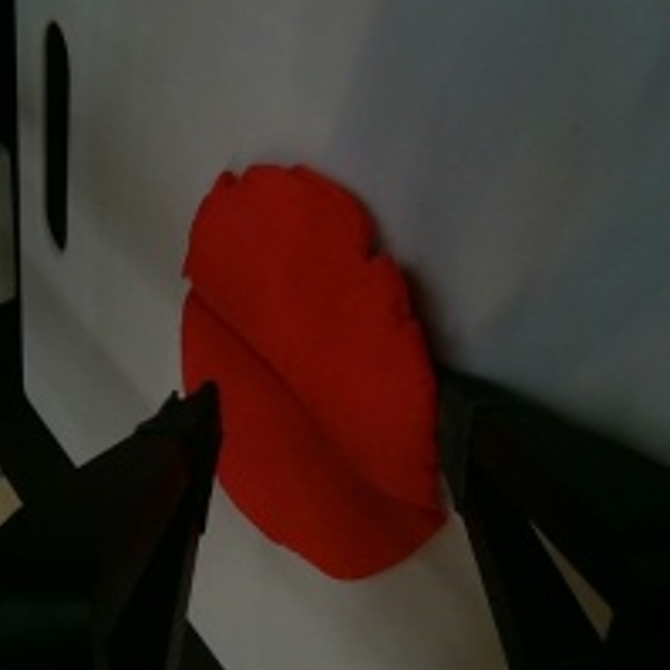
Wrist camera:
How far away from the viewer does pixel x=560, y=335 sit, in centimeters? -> 13 centimeters
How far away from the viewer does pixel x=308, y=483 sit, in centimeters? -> 18 centimeters
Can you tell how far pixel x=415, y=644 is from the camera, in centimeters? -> 17 centimeters
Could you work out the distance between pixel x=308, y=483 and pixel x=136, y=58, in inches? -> 5 inches
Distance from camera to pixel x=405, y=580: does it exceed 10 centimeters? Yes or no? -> yes
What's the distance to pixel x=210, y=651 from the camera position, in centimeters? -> 26 centimeters
